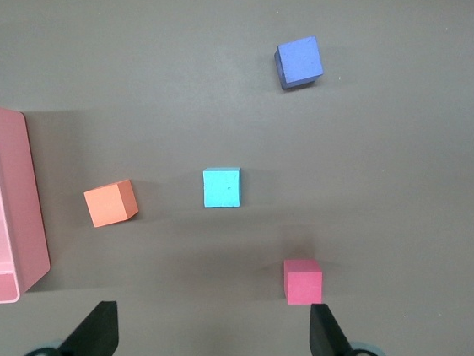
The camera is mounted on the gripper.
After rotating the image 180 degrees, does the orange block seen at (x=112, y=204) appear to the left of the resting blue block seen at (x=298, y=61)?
no
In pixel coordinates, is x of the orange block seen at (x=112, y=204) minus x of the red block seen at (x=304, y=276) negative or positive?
negative
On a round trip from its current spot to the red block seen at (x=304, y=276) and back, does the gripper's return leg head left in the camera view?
yes
